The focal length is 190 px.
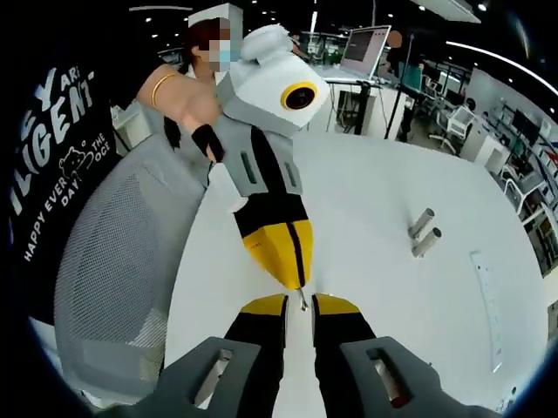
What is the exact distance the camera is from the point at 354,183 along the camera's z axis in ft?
1.226

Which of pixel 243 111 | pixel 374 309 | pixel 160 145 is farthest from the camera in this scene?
pixel 160 145

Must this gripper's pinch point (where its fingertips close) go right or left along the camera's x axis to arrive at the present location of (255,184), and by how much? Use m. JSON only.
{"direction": "left", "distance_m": 0.026}

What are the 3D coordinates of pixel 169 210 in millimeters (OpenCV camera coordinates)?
(-225, -5, 293)

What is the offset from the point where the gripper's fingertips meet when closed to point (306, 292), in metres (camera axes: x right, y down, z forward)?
(0.018, 0.044, 0.106)

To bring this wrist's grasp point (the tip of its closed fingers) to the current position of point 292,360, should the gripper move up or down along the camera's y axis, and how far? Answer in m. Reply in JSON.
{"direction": "down", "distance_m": 0.117}

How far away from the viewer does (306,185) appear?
364mm

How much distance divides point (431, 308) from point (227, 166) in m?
0.327

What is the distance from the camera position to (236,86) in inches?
3.68

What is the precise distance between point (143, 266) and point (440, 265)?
20.37 inches

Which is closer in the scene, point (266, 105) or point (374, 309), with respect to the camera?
point (266, 105)

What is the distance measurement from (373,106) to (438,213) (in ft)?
6.029

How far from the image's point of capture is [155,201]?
265 mm

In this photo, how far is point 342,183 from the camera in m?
0.373

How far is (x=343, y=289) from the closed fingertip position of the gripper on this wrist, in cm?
13.5

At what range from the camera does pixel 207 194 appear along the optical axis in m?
0.348

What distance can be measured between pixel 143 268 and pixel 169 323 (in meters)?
0.105

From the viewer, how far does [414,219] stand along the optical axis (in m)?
0.311

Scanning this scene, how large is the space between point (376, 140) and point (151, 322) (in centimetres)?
74.6

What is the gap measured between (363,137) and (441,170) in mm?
293

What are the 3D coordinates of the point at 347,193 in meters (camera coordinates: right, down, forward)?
(0.113, -0.039, 0.353)

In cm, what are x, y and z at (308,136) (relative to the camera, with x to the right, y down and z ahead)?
(5.2, -22.4, 50.5)

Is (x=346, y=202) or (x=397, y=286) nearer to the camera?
(x=397, y=286)

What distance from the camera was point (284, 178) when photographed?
0.462ft

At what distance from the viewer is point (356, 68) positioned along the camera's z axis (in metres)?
0.515

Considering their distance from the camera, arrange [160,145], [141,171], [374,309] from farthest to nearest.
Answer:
[160,145], [141,171], [374,309]

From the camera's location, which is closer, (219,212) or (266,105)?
(266,105)
